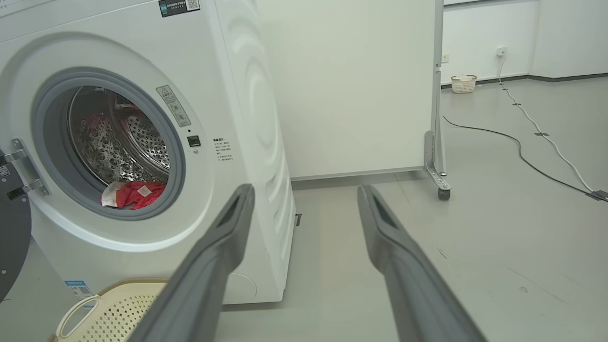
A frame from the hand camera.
As the crow flies, the surface at (525, 286) to the white panel at (355, 71) is 34.2 in.
The segment joining the surface at (414, 291) and the surface at (433, 158) has a length of 48.5 in.
The distance between the camera and the white panel at (355, 71) comes out to 41.6 in.
